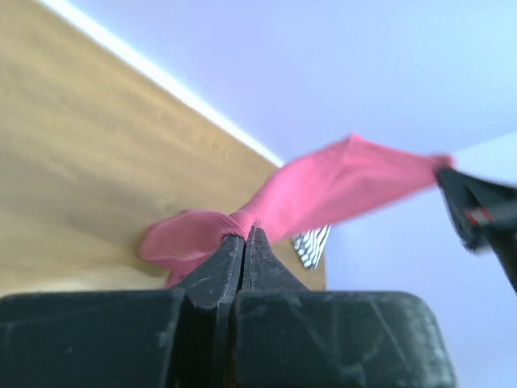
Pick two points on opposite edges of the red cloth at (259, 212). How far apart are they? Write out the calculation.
Actual size ≈ 39.6 cm
Opposite edges: (145, 259), (408, 153)
Size in pixels = sqrt((408 - 145)^2 + (259 - 153)^2) = 284 px
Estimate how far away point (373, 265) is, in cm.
86.3
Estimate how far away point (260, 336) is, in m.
0.031
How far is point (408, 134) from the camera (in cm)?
77.2
